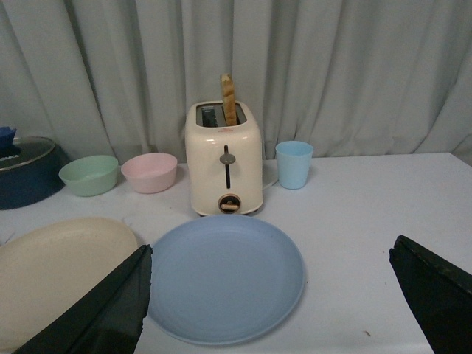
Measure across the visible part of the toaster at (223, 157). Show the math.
Physical size ≈ 12.3 cm
Endpoints: (187, 158), (261, 157)
Apparent size = √((261 − 187)² + (158 − 157)²) = 74 px
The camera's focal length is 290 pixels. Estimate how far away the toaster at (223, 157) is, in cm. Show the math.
Distance = focal length × physical size / apparent size = 290 × 12.3 / 74 = 48.2 cm
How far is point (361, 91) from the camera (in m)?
0.625
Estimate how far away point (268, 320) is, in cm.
34.8
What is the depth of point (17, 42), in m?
0.553
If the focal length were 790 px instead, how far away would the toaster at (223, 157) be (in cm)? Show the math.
Distance = focal length × physical size / apparent size = 790 × 12.3 / 74 = 131.3 cm
